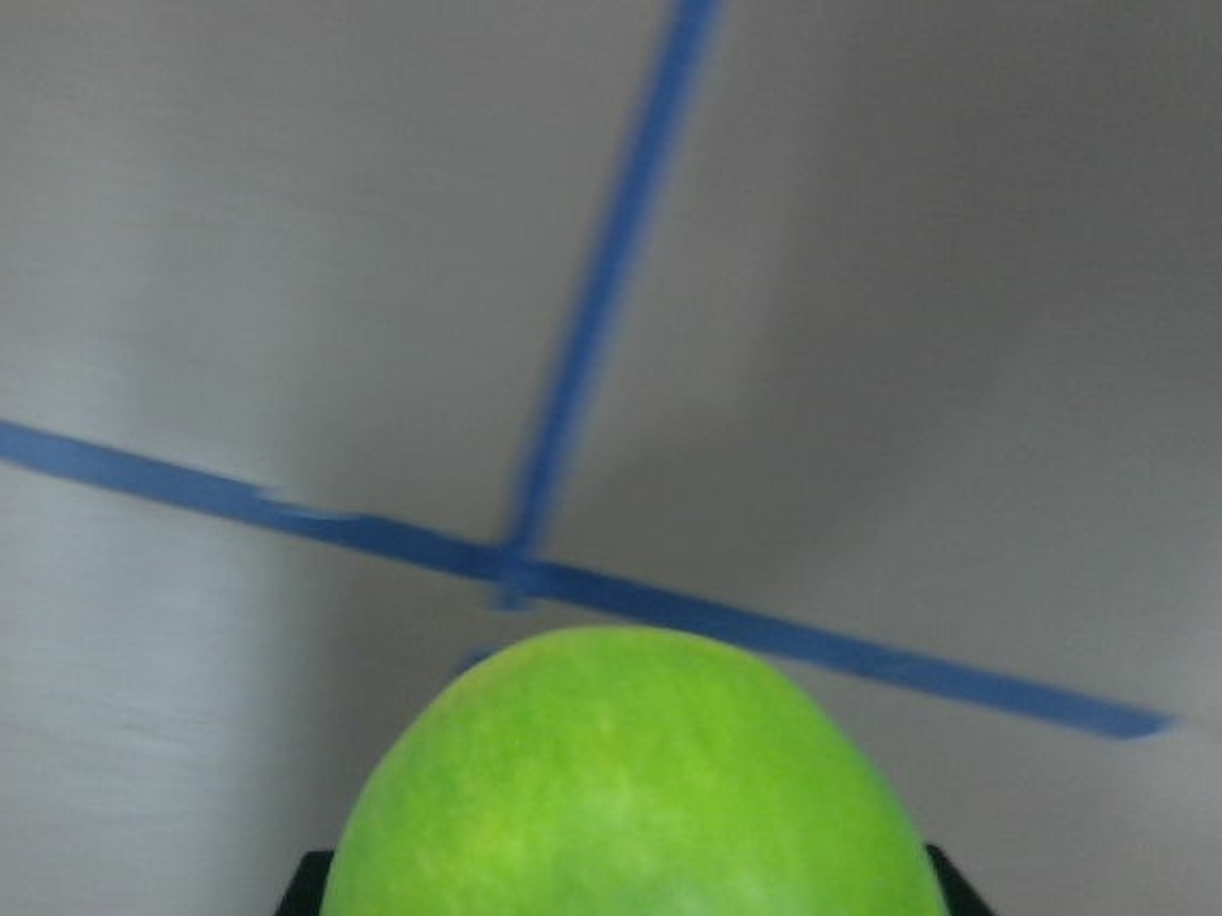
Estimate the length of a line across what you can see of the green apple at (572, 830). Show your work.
Real size ≈ 8.0 cm
Endpoints: (345, 830), (914, 830)
Size in the image = 914 − 345 = 569 px
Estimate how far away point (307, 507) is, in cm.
24.0
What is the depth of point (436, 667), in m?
0.252
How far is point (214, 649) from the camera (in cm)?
24.8
